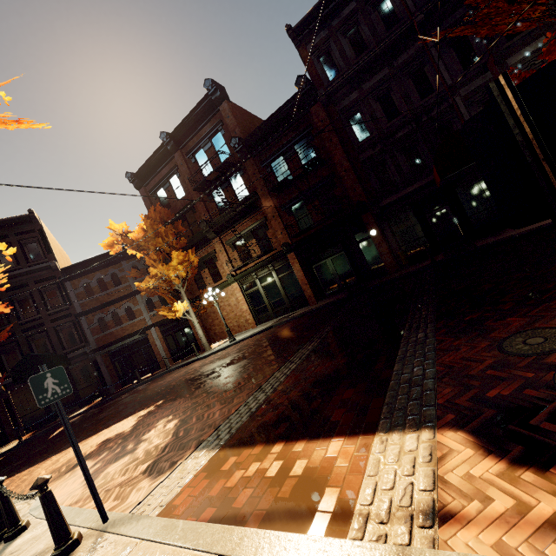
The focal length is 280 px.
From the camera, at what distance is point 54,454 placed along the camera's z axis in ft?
30.3

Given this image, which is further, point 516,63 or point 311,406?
point 516,63

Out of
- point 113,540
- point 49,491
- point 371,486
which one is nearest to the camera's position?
point 371,486

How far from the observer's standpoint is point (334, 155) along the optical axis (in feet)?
49.1

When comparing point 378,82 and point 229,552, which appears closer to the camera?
point 229,552

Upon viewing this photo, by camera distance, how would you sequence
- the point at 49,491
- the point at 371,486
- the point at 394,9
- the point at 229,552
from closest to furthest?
1. the point at 229,552
2. the point at 371,486
3. the point at 49,491
4. the point at 394,9

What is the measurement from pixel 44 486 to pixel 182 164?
2056 centimetres

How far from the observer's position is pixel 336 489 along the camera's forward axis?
2.48 meters

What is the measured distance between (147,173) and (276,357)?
2031cm

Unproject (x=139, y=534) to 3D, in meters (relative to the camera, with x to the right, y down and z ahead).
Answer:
(-1.42, 2.63, 2.85)

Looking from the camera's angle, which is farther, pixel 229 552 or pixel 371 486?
pixel 371 486

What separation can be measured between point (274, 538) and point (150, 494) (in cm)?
267

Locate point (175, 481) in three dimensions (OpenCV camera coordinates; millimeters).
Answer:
(-1441, 2851, 3891)

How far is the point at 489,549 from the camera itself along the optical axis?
158 cm

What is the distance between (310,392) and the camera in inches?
190

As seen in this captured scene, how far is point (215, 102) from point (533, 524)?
21148 mm

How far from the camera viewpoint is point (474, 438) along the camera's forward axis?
2375mm

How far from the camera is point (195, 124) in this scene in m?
19.2

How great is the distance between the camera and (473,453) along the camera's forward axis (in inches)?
87.9

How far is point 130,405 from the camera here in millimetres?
12133

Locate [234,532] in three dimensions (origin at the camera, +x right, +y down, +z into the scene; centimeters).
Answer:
(-36, 212, 232)

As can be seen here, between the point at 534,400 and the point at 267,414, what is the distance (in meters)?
3.55

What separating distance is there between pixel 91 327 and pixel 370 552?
77.2 ft
